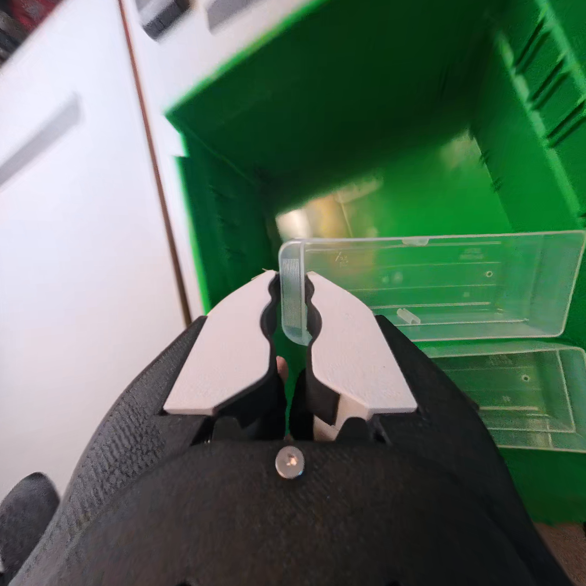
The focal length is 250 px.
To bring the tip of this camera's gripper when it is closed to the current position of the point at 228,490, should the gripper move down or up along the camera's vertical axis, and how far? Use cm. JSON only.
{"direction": "down", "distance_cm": 4.6}

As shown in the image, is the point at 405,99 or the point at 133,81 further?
the point at 133,81

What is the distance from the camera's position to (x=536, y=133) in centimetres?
13.8

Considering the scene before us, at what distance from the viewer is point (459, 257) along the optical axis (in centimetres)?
15.2

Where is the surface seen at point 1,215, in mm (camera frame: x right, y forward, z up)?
(-469, 395, 125)

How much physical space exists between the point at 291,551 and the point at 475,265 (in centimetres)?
16.8

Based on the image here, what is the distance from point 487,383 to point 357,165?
200mm

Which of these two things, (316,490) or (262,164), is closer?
(316,490)

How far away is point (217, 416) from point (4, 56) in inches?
107.82

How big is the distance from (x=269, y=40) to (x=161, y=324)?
26.6 centimetres

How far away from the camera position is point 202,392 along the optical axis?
0.220 ft

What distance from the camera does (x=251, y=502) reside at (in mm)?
44

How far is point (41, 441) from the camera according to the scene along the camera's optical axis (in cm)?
34.0

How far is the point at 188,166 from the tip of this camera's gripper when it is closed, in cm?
10.3

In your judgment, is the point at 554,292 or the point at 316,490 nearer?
the point at 316,490

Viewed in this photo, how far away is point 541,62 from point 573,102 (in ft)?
0.095

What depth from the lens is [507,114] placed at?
154 mm

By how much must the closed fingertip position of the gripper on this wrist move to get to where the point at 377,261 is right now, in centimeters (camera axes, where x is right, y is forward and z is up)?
(5.2, 0.7, 1.0)

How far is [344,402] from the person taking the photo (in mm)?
66

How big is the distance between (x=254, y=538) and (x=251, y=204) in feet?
0.731

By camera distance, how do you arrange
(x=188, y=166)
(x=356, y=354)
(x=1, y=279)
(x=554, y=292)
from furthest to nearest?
(x=1, y=279) > (x=188, y=166) > (x=554, y=292) > (x=356, y=354)

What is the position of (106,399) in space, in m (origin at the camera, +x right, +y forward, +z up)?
(-0.230, 0.303, -0.131)

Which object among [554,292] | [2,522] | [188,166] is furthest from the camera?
[2,522]

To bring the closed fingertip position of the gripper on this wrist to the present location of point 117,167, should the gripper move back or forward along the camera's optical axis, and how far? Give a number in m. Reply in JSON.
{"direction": "forward", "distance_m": 0.169}

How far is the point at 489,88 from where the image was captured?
161 mm

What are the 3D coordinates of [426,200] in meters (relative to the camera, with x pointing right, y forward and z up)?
(0.107, 0.197, 0.074)

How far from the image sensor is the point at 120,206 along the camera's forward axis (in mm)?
309
